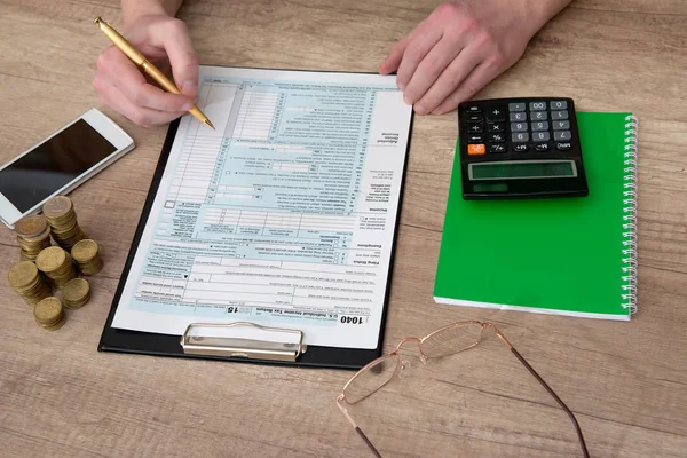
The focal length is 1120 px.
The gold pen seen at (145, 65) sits 102.4 cm from the camera.
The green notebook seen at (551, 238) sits 92.6 cm from the camera.
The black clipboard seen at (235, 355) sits 90.1 cm from the camera.
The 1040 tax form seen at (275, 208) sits 97.8 cm from the camera.
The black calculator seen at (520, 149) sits 96.1 cm from the camera.
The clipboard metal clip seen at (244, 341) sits 90.5 cm from the camera.
